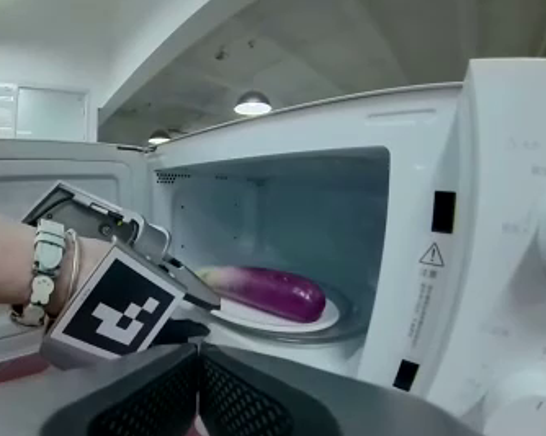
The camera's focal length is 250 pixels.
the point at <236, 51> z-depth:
310.1 cm
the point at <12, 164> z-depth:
15.6 cm
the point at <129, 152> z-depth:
27.2 cm
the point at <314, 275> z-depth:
46.1 cm
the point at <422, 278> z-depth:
14.4 cm
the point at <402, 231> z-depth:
15.0 cm
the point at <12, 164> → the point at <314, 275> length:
48.0 cm
